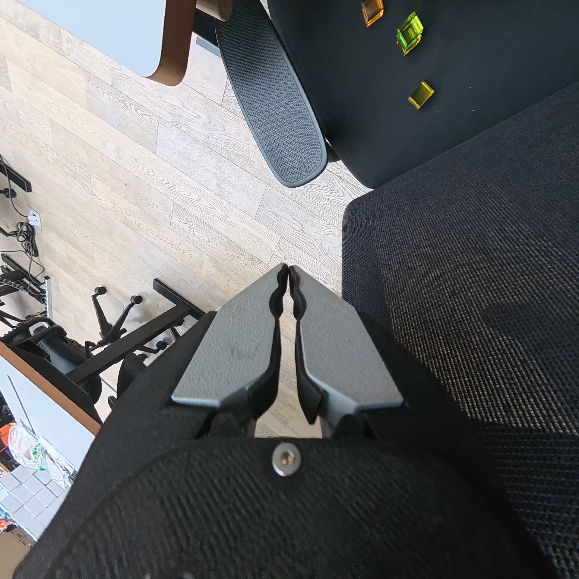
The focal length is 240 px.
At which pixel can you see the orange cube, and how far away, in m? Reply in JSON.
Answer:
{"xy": [372, 12], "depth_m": 0.361}

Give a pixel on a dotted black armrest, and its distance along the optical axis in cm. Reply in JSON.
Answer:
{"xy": [272, 100], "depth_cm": 33.9}

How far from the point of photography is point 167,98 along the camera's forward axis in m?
1.048

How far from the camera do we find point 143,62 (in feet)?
0.751

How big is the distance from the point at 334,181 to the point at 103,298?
2.022 meters

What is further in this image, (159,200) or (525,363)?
(159,200)

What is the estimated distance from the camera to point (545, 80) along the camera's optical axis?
0.348m

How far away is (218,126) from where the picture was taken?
1010mm

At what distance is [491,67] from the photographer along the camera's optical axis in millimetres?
360

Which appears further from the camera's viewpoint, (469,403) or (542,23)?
(542,23)

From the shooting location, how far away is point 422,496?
0.147 ft

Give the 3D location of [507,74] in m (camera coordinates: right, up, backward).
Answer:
(0.321, 0.317, -0.359)

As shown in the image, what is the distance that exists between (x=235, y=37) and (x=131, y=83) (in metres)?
1.149

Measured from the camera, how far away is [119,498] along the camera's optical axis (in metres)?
0.045

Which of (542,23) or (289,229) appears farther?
(289,229)

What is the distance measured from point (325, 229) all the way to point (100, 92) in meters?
1.271

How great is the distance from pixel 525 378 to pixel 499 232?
10.1 centimetres

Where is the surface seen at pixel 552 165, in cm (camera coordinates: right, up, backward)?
(19.0, 9.0, -17.6)

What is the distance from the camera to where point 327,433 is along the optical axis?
7.9cm

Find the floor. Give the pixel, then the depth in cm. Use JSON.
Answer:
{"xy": [156, 203], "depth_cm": 131.9}
